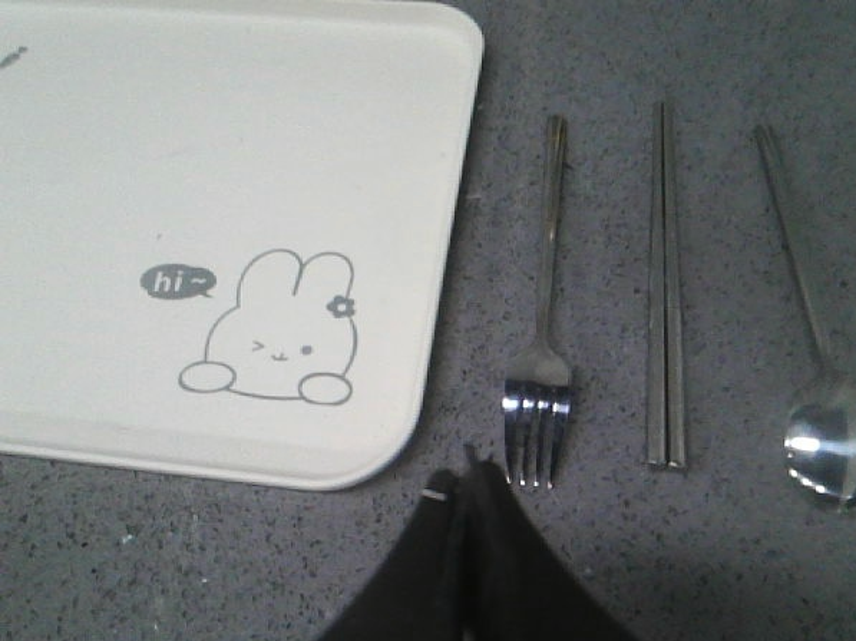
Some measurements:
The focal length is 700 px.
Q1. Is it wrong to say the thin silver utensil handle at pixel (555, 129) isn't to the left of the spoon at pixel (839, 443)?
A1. yes

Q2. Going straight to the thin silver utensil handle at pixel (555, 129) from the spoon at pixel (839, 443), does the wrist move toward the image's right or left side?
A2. left

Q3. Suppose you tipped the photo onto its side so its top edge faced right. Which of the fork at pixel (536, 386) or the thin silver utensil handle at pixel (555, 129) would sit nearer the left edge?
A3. the fork

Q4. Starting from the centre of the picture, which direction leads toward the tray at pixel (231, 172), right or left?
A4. left

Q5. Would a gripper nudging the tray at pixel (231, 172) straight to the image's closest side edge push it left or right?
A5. left

